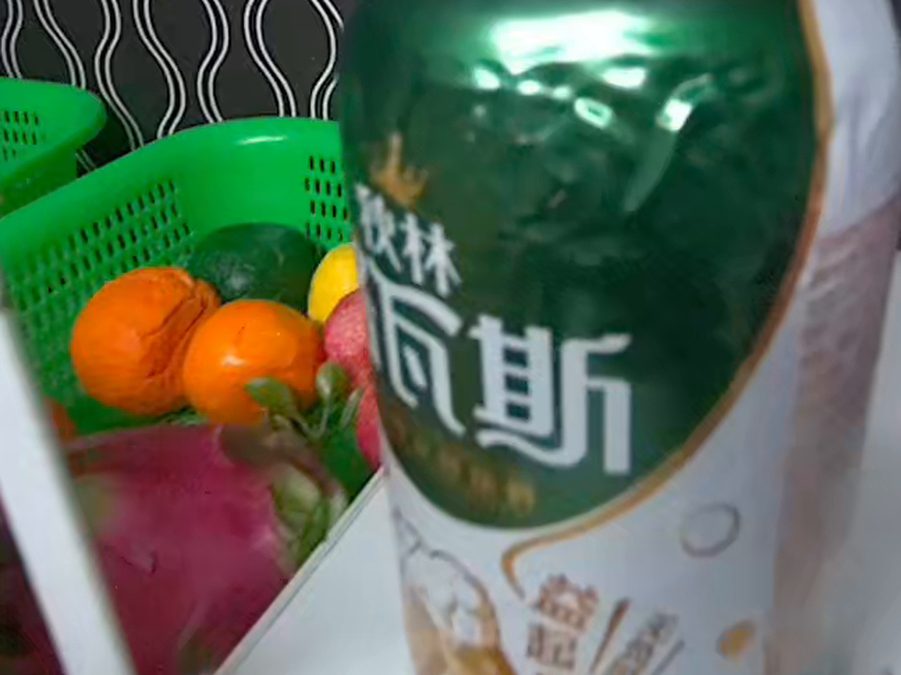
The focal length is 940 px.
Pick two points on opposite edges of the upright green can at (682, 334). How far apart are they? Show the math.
Real span: about 5.5 cm
Edge pixels: (379, 373), (885, 308)
Span in pixels = sqrt((885 - 379)^2 + (373 - 308)^2) = 510 px
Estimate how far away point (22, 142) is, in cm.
59.2
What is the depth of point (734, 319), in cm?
9.0
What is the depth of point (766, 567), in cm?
10.9
